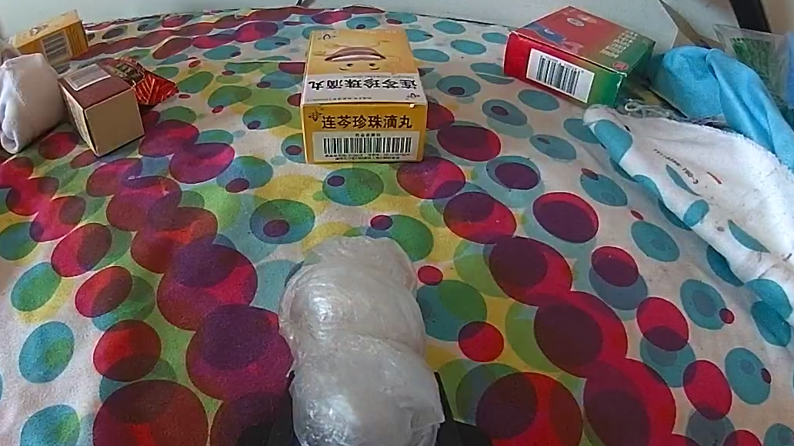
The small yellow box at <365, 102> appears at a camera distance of 17.9 cm.
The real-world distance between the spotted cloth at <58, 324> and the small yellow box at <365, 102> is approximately 14.4 cm.
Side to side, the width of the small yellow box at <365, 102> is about 5.0 cm.
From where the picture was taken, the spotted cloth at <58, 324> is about 14.3 cm away.
